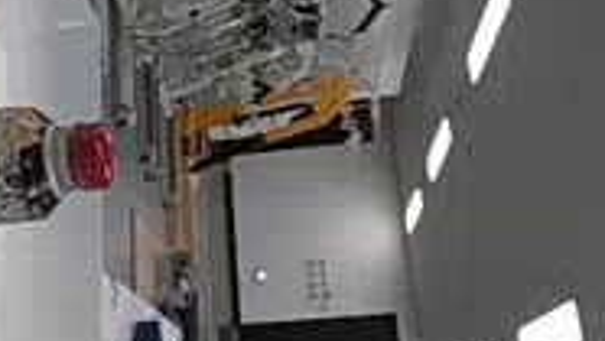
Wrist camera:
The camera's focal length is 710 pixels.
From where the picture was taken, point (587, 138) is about 4.18 m away.
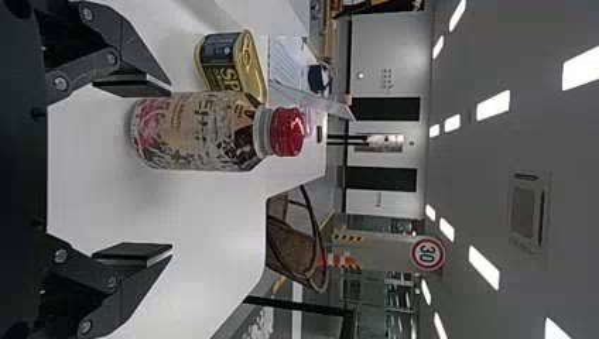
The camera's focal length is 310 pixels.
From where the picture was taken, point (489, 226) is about 4.15 m away.
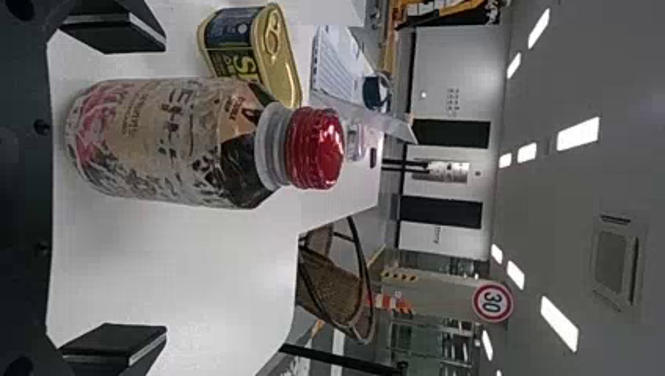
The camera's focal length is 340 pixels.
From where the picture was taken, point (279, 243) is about 0.43 m away.
